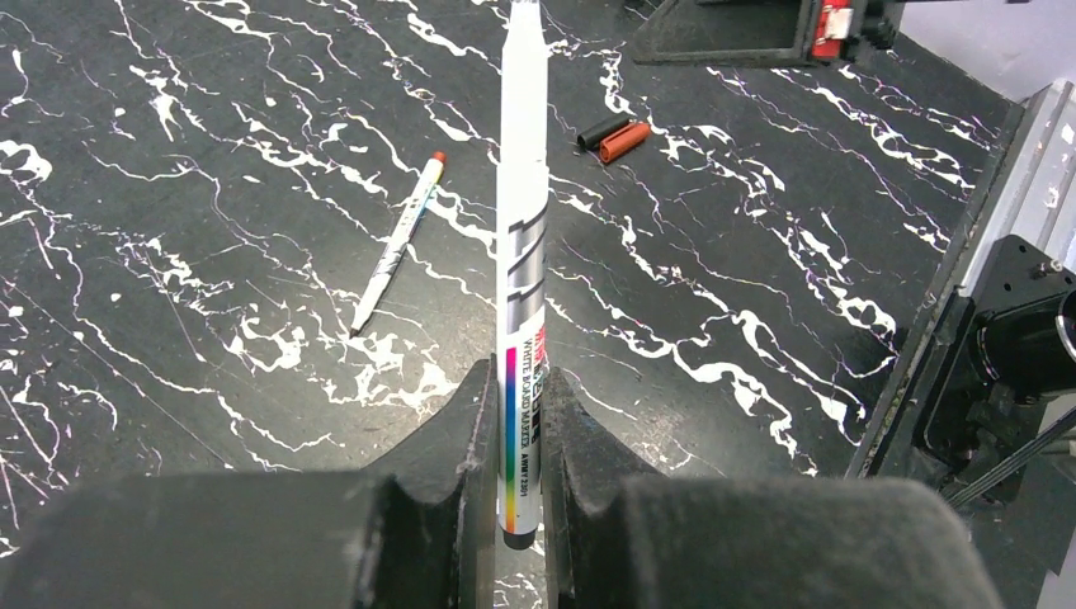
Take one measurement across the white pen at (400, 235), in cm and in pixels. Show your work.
Real size ≈ 13.2 cm
Endpoints: (352, 336), (440, 152)
Apparent size = √((440 - 352)² + (336 - 152)²) = 204 px
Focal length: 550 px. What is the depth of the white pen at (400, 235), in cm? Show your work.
Distance = focal length · real size / apparent size = 550 · 13.2 / 204 = 35.6 cm
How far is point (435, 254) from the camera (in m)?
0.345
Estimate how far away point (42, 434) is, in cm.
28.1
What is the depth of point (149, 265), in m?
0.316
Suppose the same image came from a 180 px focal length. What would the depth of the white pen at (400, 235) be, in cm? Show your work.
Distance = focal length · real size / apparent size = 180 · 13.2 / 204 = 11.6 cm
